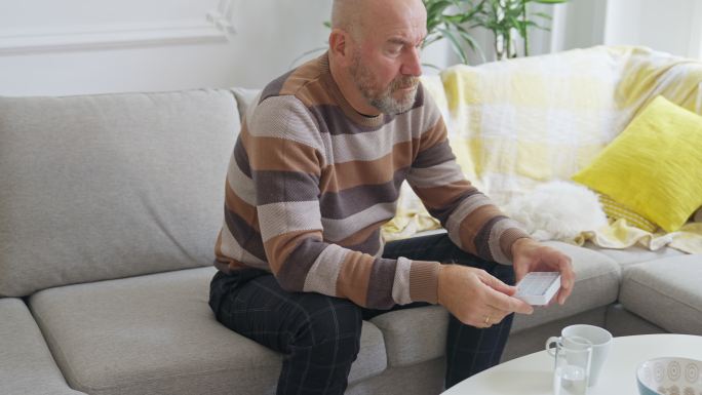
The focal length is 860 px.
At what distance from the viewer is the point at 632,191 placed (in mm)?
2439

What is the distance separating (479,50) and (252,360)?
1790mm

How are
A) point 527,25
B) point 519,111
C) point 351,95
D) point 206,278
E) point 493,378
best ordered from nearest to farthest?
point 493,378 < point 351,95 < point 206,278 < point 519,111 < point 527,25

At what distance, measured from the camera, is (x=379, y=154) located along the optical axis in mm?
1776

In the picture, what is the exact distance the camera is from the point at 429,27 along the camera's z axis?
9.78ft

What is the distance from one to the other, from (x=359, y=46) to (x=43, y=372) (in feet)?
2.74

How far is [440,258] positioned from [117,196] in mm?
782

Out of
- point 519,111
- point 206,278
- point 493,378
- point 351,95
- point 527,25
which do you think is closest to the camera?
point 493,378

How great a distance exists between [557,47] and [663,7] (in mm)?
401

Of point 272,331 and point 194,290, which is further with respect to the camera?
point 194,290

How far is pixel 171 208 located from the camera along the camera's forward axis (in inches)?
83.0

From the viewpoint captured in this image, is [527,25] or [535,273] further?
[527,25]

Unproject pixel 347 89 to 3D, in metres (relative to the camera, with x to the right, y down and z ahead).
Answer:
(-0.01, -0.21, 1.71)

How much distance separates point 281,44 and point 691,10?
4.84 feet

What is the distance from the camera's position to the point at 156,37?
8.82 feet

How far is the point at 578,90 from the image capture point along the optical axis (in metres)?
2.71

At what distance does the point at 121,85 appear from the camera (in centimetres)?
269

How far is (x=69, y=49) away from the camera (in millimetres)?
2592

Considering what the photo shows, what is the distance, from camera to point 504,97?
2615 millimetres

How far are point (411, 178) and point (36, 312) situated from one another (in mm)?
886

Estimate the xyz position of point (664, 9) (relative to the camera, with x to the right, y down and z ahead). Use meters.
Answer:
(1.15, -0.69, 3.15)

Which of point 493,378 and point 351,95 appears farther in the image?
point 351,95

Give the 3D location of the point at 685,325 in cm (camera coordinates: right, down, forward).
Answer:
(76, 29, 197)
